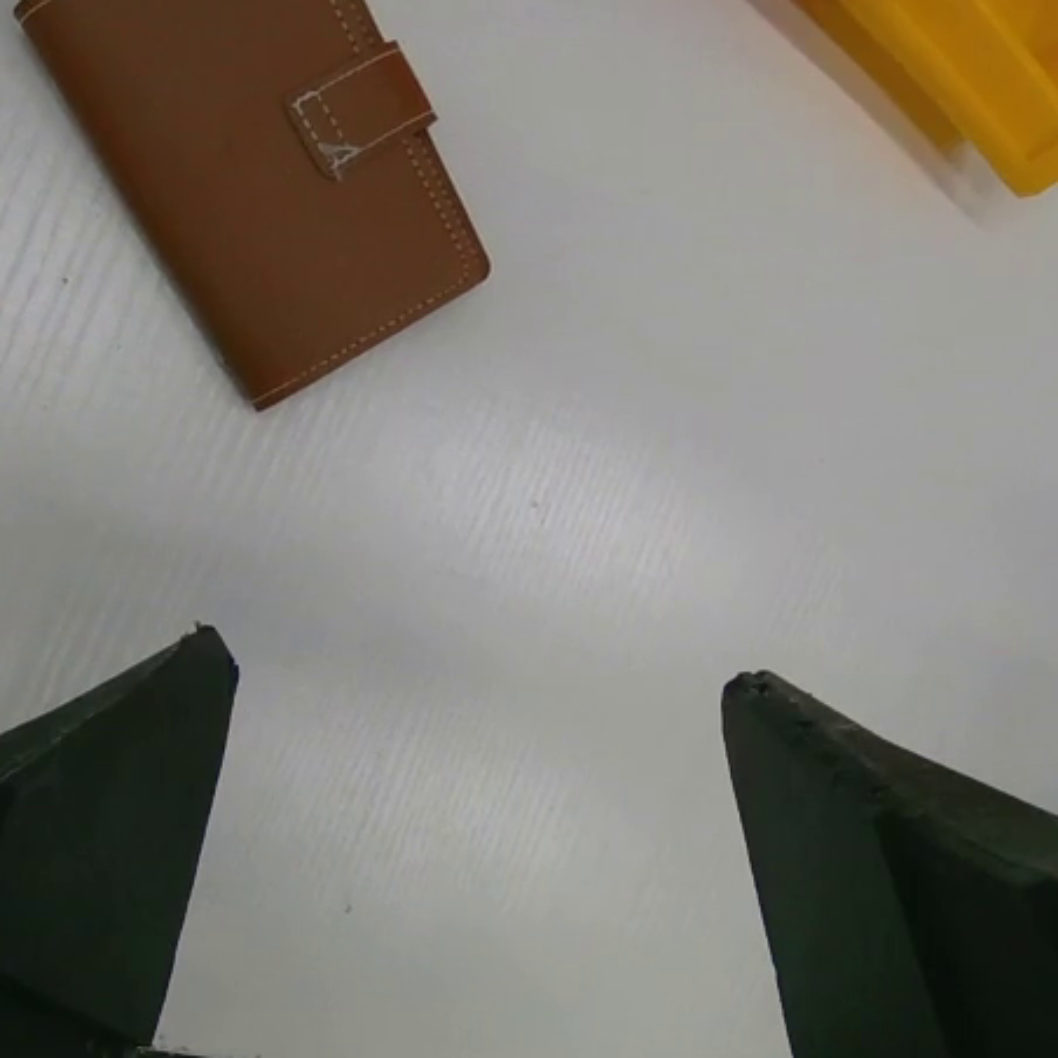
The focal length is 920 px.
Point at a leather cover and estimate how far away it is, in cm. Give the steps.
Pixel: (258, 127)
Edges: (134, 211), (400, 53)
Apparent size = √((400 − 134)² + (211 − 53)²) = 309 px
Real size ≈ 7.8 cm
Distance = focal length × real size / apparent size = 920 × 7.8 / 309 = 23.2 cm
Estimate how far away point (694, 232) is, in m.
0.30
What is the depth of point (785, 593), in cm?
34.7
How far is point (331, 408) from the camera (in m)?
0.26
